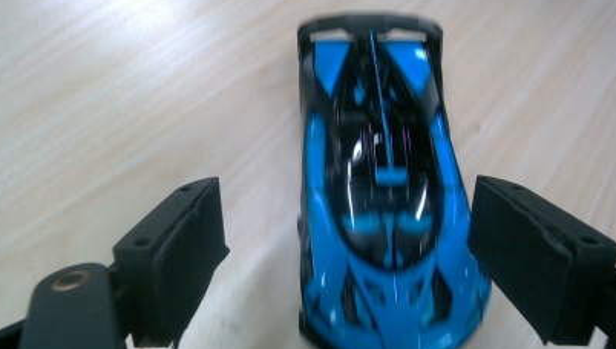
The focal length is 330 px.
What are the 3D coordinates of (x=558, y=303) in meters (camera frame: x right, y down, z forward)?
(0.048, 0.025, 0.062)

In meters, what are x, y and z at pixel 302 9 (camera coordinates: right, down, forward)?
(-0.003, -0.104, 0.210)

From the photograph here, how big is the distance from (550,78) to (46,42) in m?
0.293

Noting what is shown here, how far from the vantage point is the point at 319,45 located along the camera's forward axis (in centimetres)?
15.6

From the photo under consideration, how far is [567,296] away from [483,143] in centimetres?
12.1

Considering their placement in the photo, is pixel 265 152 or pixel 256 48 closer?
pixel 265 152

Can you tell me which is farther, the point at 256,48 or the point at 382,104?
the point at 256,48

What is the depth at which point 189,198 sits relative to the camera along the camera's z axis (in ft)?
0.263

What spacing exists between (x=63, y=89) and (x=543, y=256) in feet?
0.727

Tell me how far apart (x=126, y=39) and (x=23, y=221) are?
0.114 meters

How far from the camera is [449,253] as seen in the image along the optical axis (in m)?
0.120

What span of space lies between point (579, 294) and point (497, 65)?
0.168 meters

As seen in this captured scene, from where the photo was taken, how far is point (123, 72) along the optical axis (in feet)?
0.610

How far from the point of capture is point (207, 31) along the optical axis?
201 millimetres

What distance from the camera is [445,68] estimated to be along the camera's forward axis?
0.623 ft

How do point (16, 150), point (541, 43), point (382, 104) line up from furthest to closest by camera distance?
point (541, 43)
point (16, 150)
point (382, 104)

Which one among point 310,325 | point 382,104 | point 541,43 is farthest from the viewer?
point 541,43

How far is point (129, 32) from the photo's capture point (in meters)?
0.199

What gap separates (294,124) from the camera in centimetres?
17.2

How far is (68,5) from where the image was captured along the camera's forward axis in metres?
0.209

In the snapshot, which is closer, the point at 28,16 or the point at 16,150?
the point at 16,150

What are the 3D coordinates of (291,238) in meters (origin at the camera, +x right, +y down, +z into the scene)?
(-0.007, 0.028, 0.146)

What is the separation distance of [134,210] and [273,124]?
7.7 cm
